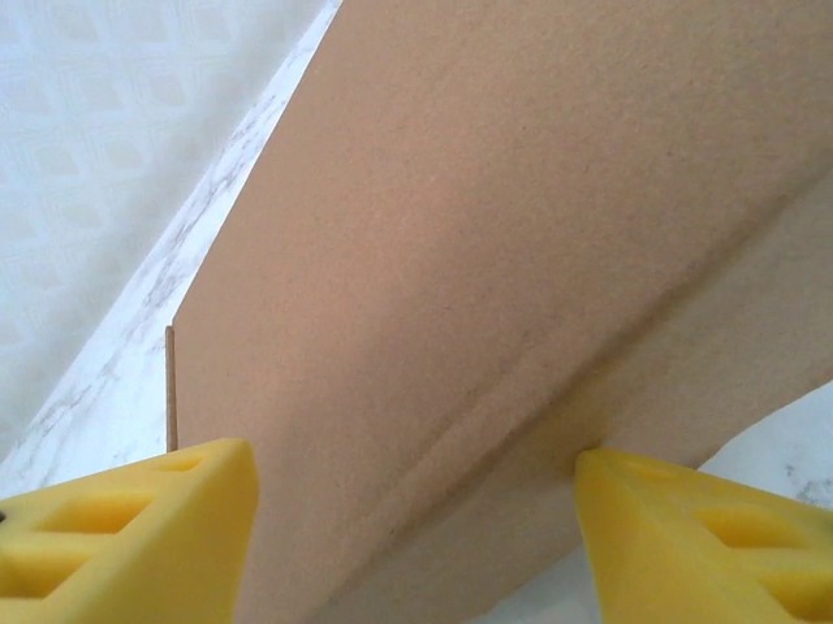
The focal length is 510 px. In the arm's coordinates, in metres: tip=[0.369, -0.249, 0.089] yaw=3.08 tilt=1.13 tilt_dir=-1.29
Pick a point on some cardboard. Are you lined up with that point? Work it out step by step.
Cardboard: pixel (527, 230)
Going straight down, the gripper lands at: (419, 468)
Offset right in the picture ~ 0.032 m
Offset up in the picture ~ 0.034 m
Picture right, in the arm's axes = (cos(yaw), sin(yaw)) = (cos(3.08), sin(3.08)) = (-0.998, 0.062)
Picture up, in the arm's axes = (-sin(yaw), cos(yaw)) = (-0.062, -0.998)
Move = offset right * picture right + offset up * picture up = 0.032 * (-0.998, 0.062) + 0.034 * (-0.062, -0.998) = (-0.034, -0.032) m
Target = tip + move = (0.369, -0.249) + (-0.034, -0.032) = (0.335, -0.281) m
Distance to move = sqrt((-0.034)**2 + (-0.032)**2) = 0.047 m
Lined up (within 0.02 m)? 0.047 >= 0.02, so no
